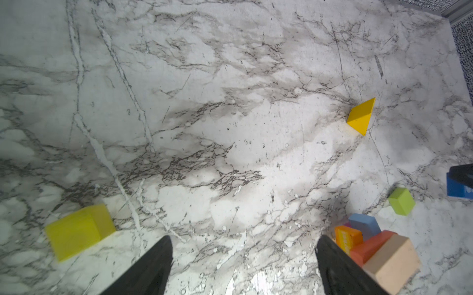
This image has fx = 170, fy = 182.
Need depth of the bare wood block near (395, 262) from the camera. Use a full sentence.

The scene depth at the bare wood block near (395, 262) is 166 millimeters.

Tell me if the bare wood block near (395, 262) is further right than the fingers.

Yes.

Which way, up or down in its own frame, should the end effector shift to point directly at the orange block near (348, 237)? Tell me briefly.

Shift down.

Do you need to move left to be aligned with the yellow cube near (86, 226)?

Yes.

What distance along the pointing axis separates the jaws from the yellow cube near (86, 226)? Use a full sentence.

Projected onto the approach axis, the distance from the fingertips to the yellow cube near (86, 226) comes to 37 millimeters.

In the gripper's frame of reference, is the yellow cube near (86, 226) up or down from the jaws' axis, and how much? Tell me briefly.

Go 26 millimeters down.

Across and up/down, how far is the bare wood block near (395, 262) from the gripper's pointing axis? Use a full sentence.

It's 154 millimeters to the right and 80 millimeters down in the gripper's frame.

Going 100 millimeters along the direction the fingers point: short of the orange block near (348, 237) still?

No.

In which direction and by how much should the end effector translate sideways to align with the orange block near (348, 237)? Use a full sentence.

The left/right displacement of the orange block near (348, 237) relative to the tool tip is 128 millimeters to the right.

